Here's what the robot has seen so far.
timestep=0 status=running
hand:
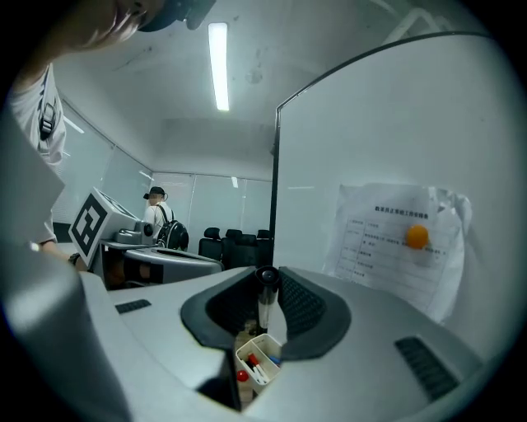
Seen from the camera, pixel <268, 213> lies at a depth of 2.81 m.
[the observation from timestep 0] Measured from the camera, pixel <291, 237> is 0.27 m away.
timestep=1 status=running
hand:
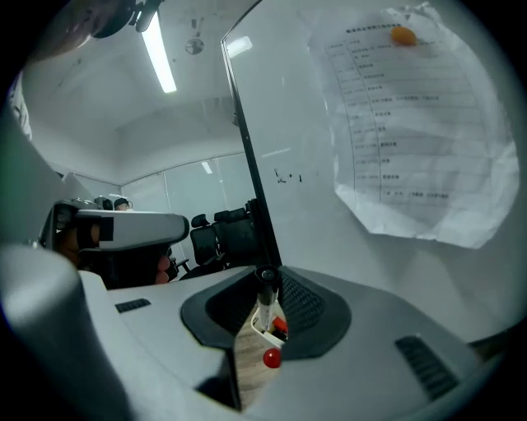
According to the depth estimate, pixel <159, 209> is 2.09 m from the camera.
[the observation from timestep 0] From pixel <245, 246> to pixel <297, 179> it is 1.83 m.
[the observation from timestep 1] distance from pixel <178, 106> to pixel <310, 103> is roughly 3.49 m
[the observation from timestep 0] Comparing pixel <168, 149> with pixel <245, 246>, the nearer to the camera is pixel <245, 246>.
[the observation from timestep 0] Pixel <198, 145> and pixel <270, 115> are 1.81 m apart.
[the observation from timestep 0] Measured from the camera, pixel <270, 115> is 2.36 m away.
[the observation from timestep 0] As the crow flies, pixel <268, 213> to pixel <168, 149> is 2.96 m.
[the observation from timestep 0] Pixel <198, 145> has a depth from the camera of 2.59 m.
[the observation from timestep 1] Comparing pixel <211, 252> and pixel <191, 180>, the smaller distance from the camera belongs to pixel <211, 252>.
